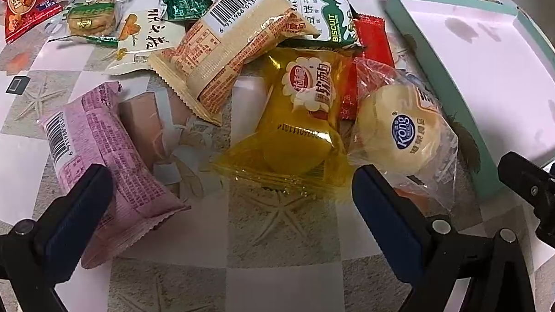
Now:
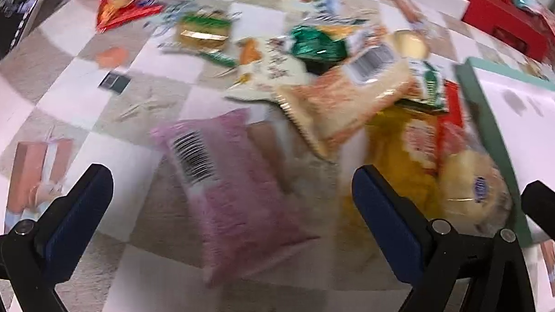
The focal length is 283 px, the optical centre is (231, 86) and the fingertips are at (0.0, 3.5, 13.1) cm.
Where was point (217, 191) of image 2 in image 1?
[71, 166]
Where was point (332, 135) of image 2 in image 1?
[202, 92]
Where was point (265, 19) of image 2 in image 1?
out of view
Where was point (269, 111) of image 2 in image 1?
[151, 81]
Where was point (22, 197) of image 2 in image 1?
out of view
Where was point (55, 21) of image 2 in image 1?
out of view
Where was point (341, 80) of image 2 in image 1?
[201, 31]
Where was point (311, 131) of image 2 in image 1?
[185, 93]
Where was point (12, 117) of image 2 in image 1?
out of view
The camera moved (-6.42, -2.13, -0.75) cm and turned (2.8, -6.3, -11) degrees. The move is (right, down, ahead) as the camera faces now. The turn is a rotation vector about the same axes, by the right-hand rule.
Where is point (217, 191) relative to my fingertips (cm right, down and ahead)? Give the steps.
In image 1: (71, 166)
Lens distortion: too large to triangulate
Depth: about 13.3 cm
Right of the camera: about -0.7 cm
Down from the camera: about 5.2 cm
Offset = (right, down, depth) - fingertips = (-0.7, 5.2, 13.3) - (0.0, 3.5, 13.1) = (-0.7, 1.7, 0.2) cm
Between the fingers? maybe
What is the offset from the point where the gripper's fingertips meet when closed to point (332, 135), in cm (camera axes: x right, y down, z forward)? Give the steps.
In image 1: (202, 92)
Lens distortion: small
With the camera's turn undone = (202, 92) rotated by (-2.8, 6.3, 11) degrees = (231, 103)
Parallax in x = 231 - 332 = -101 px
Pixels from centre = 231 - 231 = 0 px
Depth = (focal length * move right - pixels from centre * move ahead) / parallax = (283 * (-6.42) - 0 * (-0.75)) / (-101) = (-1816.86 - 0) / (-101) = -1816.86 / (-101) = 18.0 cm
Right of the camera: about 6.8 cm
Down from the camera: about 3.3 cm
Offset = (right, down, depth) - fingertips = (6.8, 3.3, 18.0) - (0.0, 3.5, 13.1) = (6.8, -0.2, 4.9) cm
Between the fingers? no
